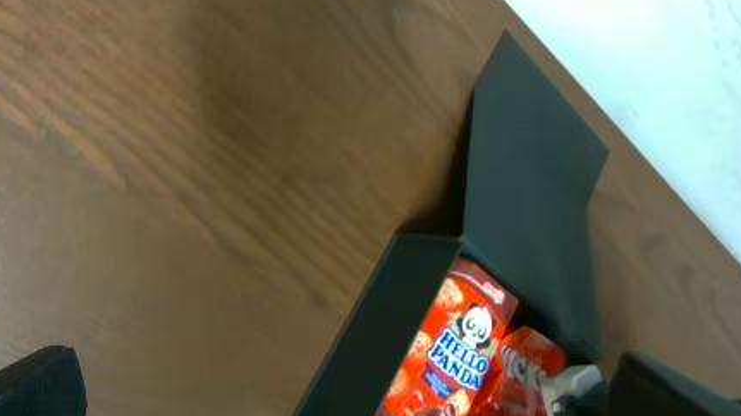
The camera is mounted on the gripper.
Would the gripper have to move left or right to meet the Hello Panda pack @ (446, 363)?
right
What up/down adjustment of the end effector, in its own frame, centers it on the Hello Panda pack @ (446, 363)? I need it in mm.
down: 221 mm
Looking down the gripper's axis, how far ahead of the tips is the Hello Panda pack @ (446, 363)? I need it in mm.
around 230 mm
